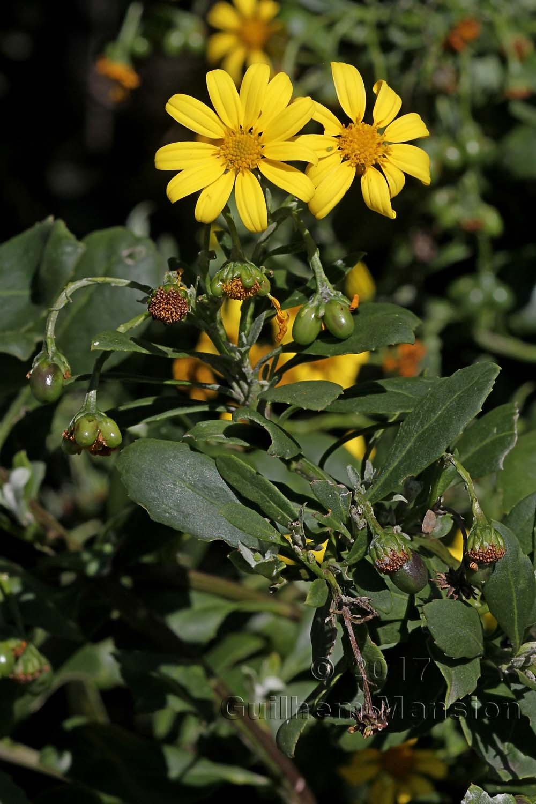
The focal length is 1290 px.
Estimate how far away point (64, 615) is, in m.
0.34
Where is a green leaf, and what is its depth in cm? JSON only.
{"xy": [179, 490], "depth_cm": 27.5}
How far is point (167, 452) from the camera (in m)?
0.28
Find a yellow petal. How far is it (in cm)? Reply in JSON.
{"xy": [253, 92], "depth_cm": 28.0}
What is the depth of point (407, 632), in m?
0.28
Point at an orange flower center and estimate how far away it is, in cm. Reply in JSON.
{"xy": [360, 144], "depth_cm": 28.2}
